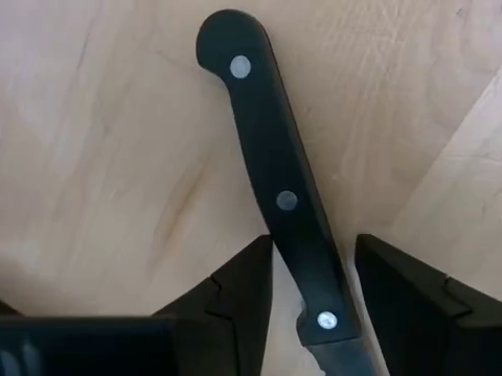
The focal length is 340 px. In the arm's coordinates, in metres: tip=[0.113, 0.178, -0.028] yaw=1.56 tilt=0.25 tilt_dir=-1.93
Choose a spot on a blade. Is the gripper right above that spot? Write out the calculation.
Blade: pixel (341, 356)
Where the gripper would land: (314, 247)
Offset right in the picture ≈ 0.011 m
Offset up in the picture ≈ -0.019 m
Picture right, in the arm's axes = (cos(yaw), sin(yaw)) = (cos(1.56), sin(1.56)) = (0.011, 1.000)
Picture up, in the arm's axes = (-sin(yaw), cos(yaw)) = (-1.000, 0.011)
Move = offset right * picture right + offset up * picture up = 0.011 * (0.011, 1.000) + (-0.019) * (-1.000, 0.011) = (0.019, 0.011) m
Target = tip + move = (0.113, 0.178) + (0.019, 0.011) = (0.132, 0.189) m
Distance to move = sqrt(0.019^2 + 0.011^2) = 0.022 m
Lined up (within 0.02 m)? 0.022 >= 0.02, so no
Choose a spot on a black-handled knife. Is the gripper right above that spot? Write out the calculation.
Black-handled knife: pixel (234, 53)
Where the gripper would land: (314, 247)
Offset right in the picture ≈ -0.016 m
Offset up in the picture ≈ 0.056 m
Picture right, in the arm's axes = (cos(yaw), sin(yaw)) = (cos(1.56), sin(1.56)) = (0.011, 1.000)
Picture up, in the arm's axes = (-sin(yaw), cos(yaw)) = (-1.000, 0.011)
Move = offset right * picture right + offset up * picture up = -0.016 * (0.011, 1.000) + 0.056 * (-1.000, 0.011) = (-0.056, -0.015) m
Target = tip + move = (0.113, 0.178) + (-0.056, -0.015) = (0.057, 0.163) m
Distance to move = sqrt((-0.056)^2 + (-0.015)^2) = 0.058 m
Lined up (within 0.02 m)? 0.058 >= 0.02, so no
